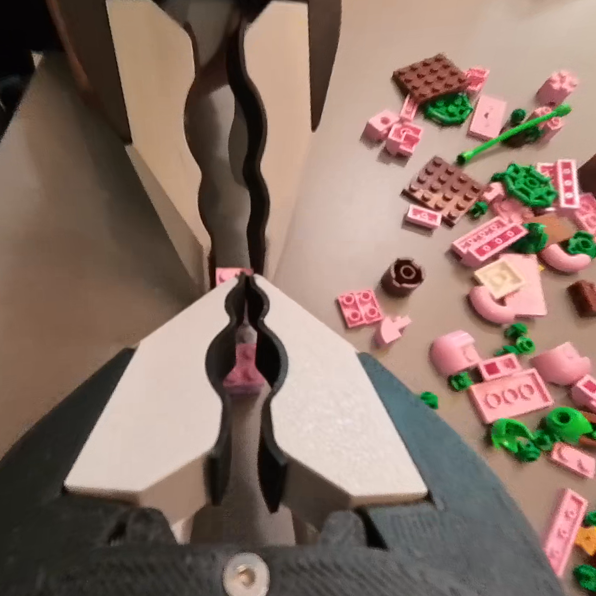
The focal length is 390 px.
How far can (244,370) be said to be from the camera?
147mm

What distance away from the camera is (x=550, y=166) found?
0.763ft

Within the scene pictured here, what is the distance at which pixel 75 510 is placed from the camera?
56 millimetres

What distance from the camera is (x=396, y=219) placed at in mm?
209

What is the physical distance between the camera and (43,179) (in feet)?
0.604

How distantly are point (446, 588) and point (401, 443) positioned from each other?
26mm

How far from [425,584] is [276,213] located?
12.4 centimetres

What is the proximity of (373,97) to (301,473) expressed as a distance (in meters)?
0.236

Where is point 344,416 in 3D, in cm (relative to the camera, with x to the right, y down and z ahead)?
(0.9, 2.4, 7.8)

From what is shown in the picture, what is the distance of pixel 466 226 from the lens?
0.702 ft

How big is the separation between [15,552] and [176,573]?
25 millimetres

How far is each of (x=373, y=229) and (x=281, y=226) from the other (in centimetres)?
6.6

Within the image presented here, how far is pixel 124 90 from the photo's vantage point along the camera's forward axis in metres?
0.119

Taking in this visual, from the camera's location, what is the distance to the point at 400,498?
0.065 m

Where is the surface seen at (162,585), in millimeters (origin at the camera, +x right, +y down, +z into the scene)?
(-17, 37, 46)

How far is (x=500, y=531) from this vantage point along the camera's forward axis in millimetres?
62

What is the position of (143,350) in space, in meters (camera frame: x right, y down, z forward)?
(-0.038, 0.013, 0.090)
